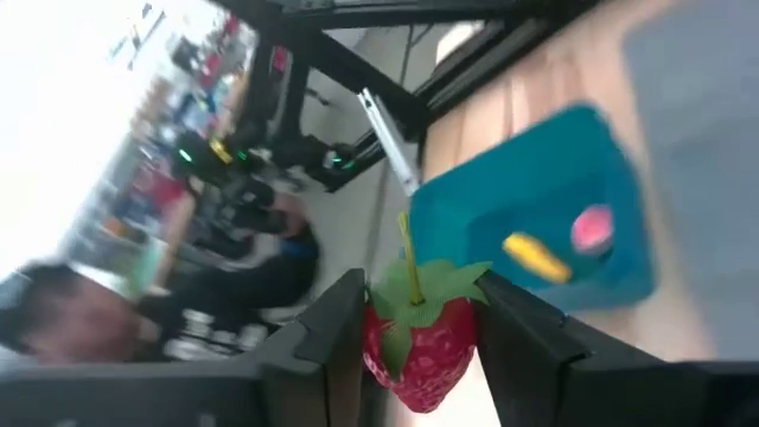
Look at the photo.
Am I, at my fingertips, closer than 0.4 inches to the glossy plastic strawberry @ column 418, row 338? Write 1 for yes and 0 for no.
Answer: 0
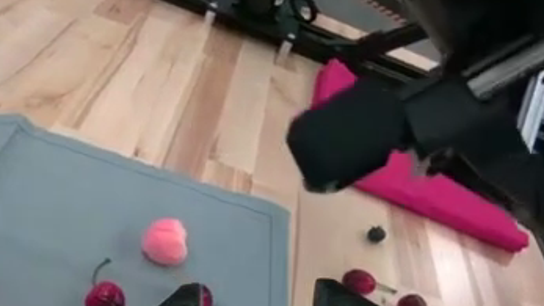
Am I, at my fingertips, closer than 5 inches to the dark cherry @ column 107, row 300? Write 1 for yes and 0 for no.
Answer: 0
